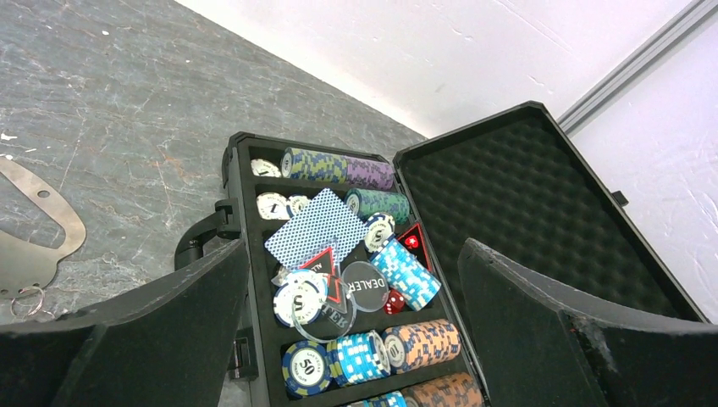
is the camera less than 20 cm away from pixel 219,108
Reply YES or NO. NO.
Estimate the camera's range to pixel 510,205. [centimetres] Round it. 44 cm.
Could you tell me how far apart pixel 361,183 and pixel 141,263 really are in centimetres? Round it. 24 cm.
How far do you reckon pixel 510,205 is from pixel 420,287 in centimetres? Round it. 17 cm.
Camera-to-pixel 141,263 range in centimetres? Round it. 32 cm.
